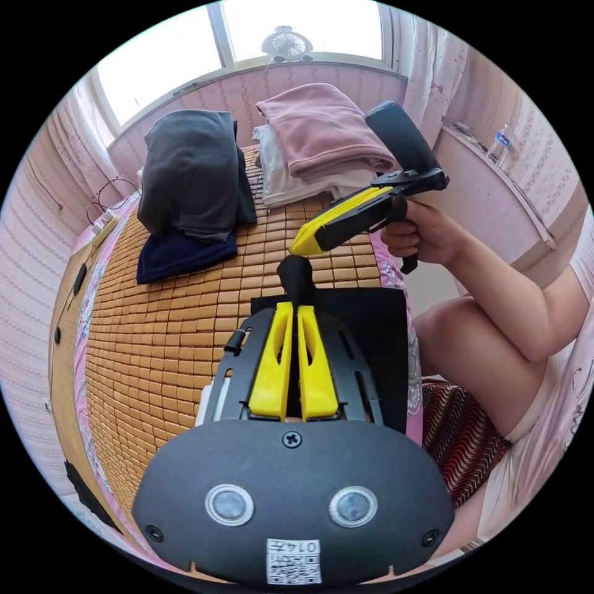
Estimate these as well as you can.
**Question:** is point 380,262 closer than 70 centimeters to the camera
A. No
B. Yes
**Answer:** B. Yes

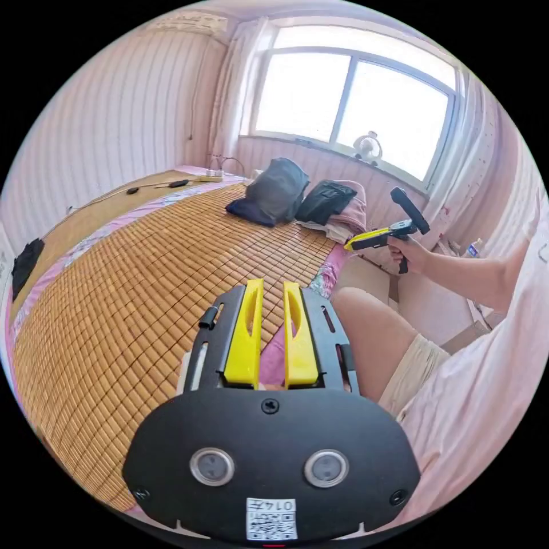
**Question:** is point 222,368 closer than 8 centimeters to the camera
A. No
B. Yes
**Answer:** B. Yes

